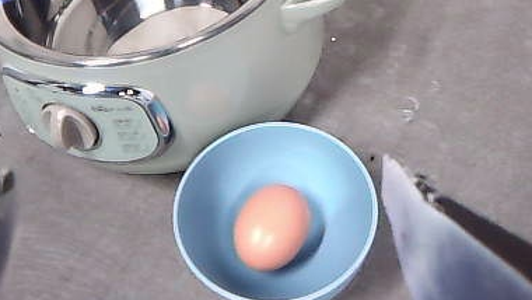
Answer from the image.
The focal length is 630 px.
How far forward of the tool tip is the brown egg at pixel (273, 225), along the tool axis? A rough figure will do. approximately 20 centimetres
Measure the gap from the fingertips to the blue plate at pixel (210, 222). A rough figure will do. approximately 28 centimetres
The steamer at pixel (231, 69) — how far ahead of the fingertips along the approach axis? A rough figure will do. approximately 24 centimetres
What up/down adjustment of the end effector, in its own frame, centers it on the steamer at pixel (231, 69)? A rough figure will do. down: 7 centimetres
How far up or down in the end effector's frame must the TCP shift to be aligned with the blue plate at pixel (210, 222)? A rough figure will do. down: 17 centimetres
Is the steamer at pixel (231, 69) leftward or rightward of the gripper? right
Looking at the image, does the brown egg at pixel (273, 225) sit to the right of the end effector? yes
